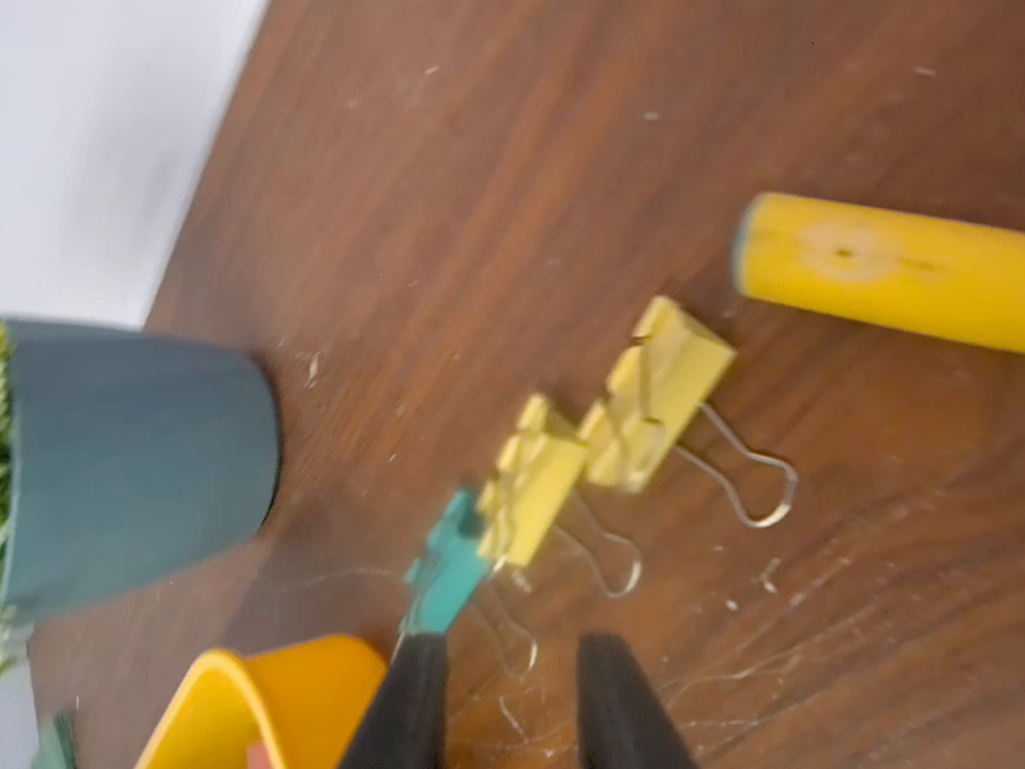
<question>What would a ruler say the yellow clip at (669, 370) is, lengthwise (m)? Answer in JSON.</question>
<answer>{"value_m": 0.060}</answer>
